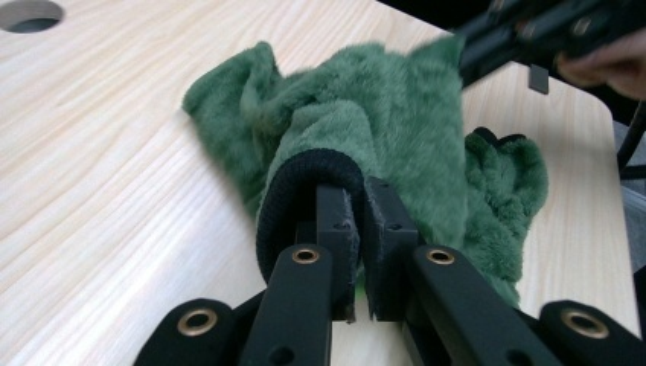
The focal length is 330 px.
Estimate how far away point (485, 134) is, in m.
0.264
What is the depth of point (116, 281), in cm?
17.7
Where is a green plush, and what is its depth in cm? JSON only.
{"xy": [369, 107], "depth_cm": 13.9}
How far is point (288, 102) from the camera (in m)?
0.162
